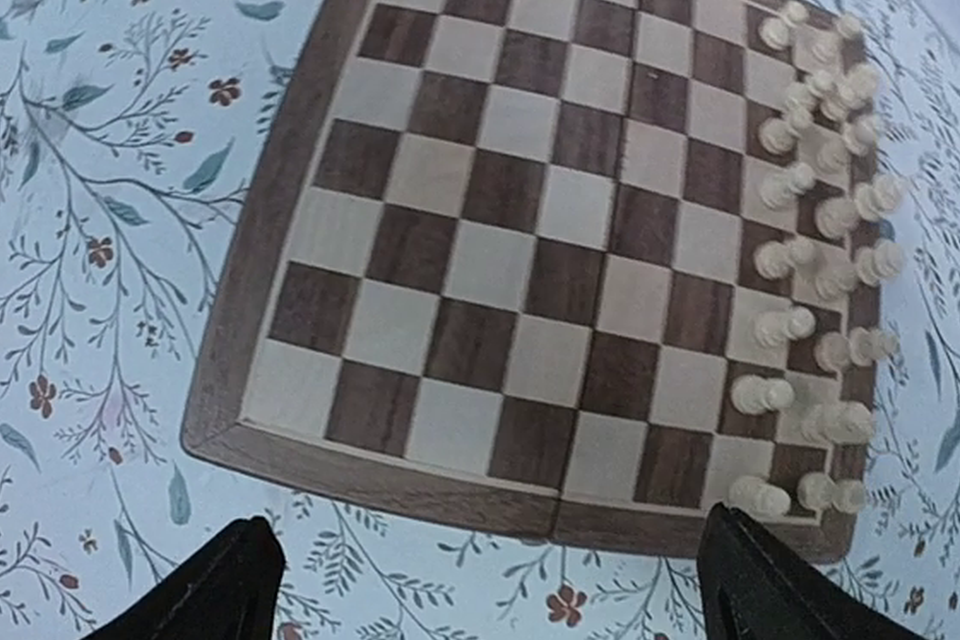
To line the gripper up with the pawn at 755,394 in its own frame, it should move 0.110 m right and 0.055 m down.
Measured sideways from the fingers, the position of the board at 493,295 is 0.005 m right.
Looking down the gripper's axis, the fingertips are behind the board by 0.126 m.
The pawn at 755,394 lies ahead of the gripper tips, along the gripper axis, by 0.105 m.
